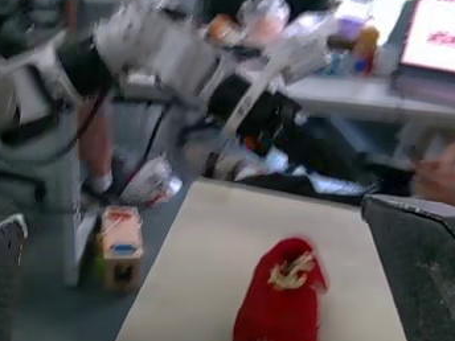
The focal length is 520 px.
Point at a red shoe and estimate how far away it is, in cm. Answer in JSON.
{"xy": [274, 337], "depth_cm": 43.5}
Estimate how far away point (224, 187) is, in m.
0.749
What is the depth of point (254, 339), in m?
0.438
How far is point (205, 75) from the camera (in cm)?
44.4
